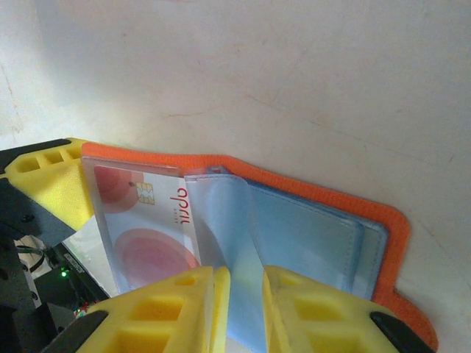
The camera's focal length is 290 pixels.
Question: To aim at the card holder at [309, 191], where should the TCP go, across and up or down?
1. left: 2.5 centimeters / up: 2.2 centimeters 2. left: 2.5 centimeters / down: 2.2 centimeters 3. right: 2.5 centimeters / up: 2.2 centimeters 4. right: 2.5 centimeters / down: 2.2 centimeters
Answer: 3

Question: The card holder at [309, 191] — how far ahead of the fingertips along the approach axis?
1. 6.3 centimeters 2. 3.5 centimeters 3. 1.9 centimeters
Answer: 3

